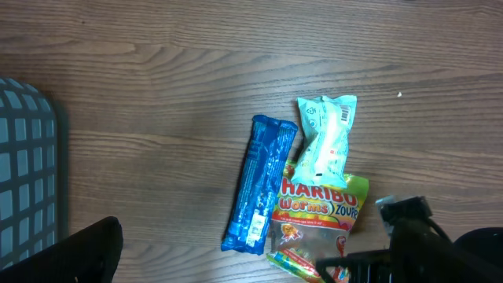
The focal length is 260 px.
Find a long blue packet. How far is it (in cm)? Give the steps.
Pixel: (273, 134)
Opposite edges: (243, 251), (276, 119)
Apparent size = sqrt((276 - 243)**2 + (251 - 119)**2) = 136 px
True size ~ 19.0 cm
Depth = focal length * true size / apparent size = 260 * 19.0 / 136 = 36.3 cm
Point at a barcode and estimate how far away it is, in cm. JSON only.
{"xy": [346, 109], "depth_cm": 33.9}
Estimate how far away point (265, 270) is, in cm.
38.3
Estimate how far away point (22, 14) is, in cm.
33.7
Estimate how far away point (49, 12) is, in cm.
33.8
